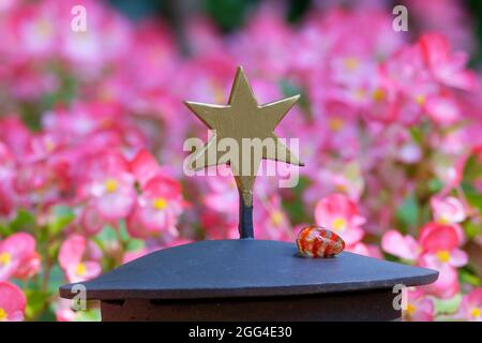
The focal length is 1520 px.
The larger object between the star's vertical stem and the lantern cap turns out to be the lantern cap.
The pink begonia blossom at pixel x=432, y=254 is roughly 3.6 cm across.
The real width of the golden star ornament is roughly 4.9 cm.
The star's vertical stem is approximately 0.5 cm in width.
The estimated depth of the golden star ornament from the camera is 60.9 cm.
